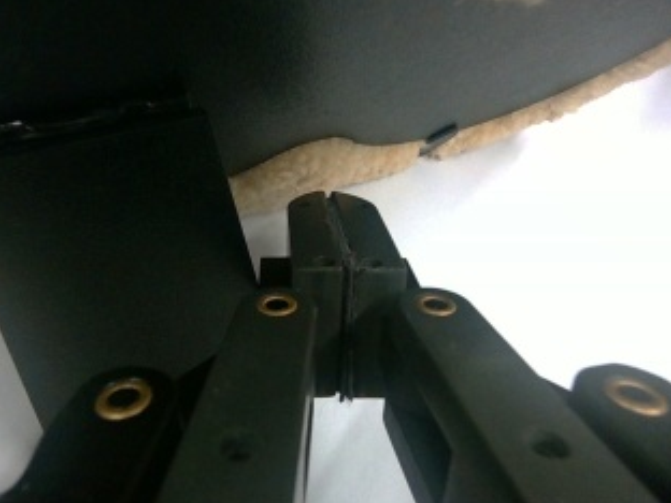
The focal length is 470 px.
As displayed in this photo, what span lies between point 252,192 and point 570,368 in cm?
10.1

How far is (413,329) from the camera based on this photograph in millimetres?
71

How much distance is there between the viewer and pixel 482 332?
71mm

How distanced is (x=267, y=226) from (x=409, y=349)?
0.063 meters

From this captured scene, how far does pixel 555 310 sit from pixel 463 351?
90 mm

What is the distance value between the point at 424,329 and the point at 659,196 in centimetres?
15.2

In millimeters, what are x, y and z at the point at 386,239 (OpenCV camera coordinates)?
(10, -2, 93)

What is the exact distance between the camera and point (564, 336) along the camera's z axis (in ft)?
0.460

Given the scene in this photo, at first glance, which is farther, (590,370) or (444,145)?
(444,145)

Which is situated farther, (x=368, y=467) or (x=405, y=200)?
(x=405, y=200)

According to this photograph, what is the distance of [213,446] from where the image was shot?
50 millimetres

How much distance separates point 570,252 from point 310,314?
114mm

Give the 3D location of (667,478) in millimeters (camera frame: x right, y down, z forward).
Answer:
(34, 24, 51)

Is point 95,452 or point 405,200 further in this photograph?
point 405,200

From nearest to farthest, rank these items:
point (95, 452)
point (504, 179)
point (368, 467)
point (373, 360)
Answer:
point (95, 452) → point (373, 360) → point (368, 467) → point (504, 179)

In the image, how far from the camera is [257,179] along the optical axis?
120 millimetres

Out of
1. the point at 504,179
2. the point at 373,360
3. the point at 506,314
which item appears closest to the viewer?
the point at 373,360

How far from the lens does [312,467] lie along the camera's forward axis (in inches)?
4.21

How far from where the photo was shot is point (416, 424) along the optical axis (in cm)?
7.7

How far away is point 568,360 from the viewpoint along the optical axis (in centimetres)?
13.7

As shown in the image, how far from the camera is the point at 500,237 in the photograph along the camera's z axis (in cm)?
15.2

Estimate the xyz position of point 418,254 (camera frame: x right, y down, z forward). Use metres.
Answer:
(0.024, 0.001, 0.141)
